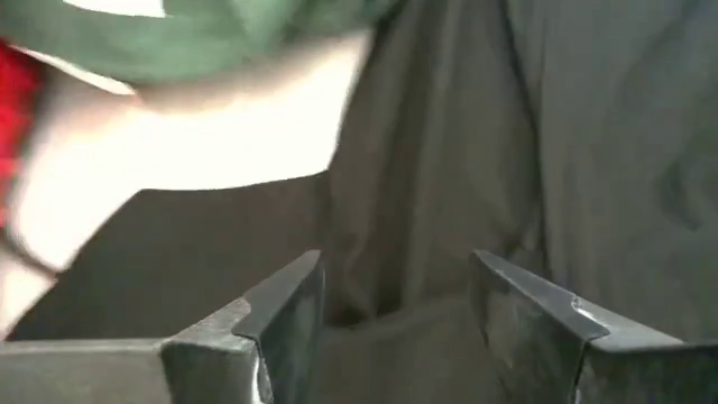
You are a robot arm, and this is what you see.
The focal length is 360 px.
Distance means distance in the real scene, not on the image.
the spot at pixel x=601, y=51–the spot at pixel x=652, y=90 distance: 3 cm
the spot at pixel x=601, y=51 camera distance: 21 cm
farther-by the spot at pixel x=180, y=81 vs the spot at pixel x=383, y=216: 4 cm
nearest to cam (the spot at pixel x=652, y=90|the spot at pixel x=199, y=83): the spot at pixel x=652, y=90
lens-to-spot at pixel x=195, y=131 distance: 22 cm
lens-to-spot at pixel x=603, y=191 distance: 18 cm
